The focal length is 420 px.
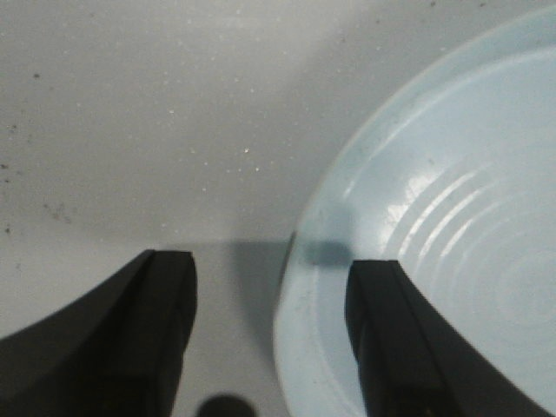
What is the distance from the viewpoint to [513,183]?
0.449 feet

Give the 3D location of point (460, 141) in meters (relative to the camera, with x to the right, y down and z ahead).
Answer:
(0.056, -0.015, 0.131)

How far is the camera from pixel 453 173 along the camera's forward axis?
0.134 m

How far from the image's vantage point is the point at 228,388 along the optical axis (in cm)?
15.2

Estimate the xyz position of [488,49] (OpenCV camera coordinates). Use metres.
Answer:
(0.061, -0.040, 0.124)

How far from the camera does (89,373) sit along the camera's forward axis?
2.72 inches

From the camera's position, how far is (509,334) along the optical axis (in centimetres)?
15.4

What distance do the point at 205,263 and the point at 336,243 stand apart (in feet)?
0.141

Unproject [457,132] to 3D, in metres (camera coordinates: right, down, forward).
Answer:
(0.054, -0.017, 0.131)

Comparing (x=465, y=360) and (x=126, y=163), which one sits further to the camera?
(x=126, y=163)

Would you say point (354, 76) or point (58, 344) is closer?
point (58, 344)

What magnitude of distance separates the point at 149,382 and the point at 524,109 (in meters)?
0.125

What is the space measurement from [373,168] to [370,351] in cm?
6.0

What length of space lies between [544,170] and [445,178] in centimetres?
3.2

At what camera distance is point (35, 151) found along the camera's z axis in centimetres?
12.4

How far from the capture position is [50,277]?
0.136 metres

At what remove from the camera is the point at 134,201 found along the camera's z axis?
13.0 cm

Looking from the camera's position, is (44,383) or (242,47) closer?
(44,383)

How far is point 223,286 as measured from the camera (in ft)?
0.461

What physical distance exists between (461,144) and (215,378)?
0.374ft

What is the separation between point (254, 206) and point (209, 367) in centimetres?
6.2
